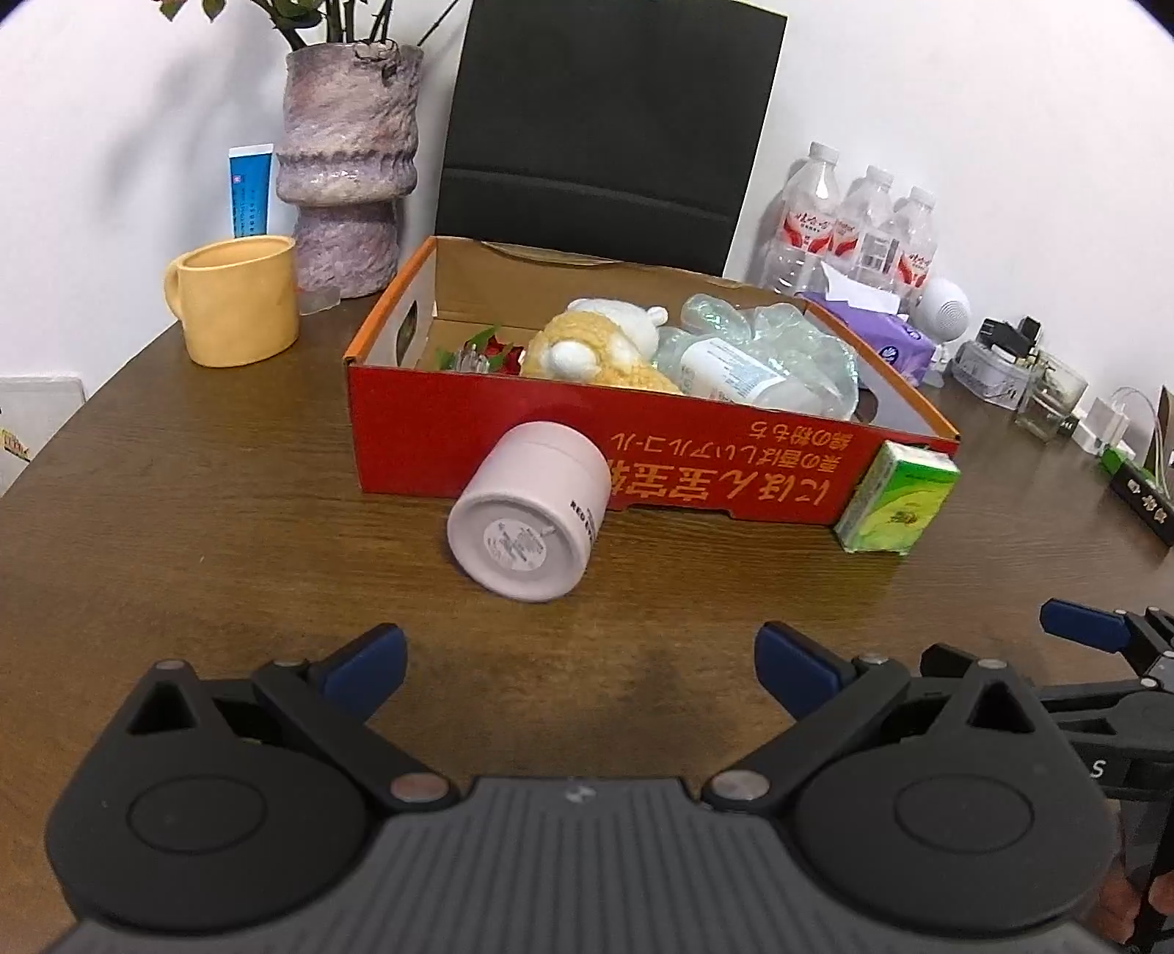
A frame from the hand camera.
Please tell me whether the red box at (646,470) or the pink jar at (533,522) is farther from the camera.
That would be the red box.
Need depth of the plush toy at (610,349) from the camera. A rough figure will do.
Depth: 27 centimeters.
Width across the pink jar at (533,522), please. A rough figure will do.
5 centimeters, roughly.
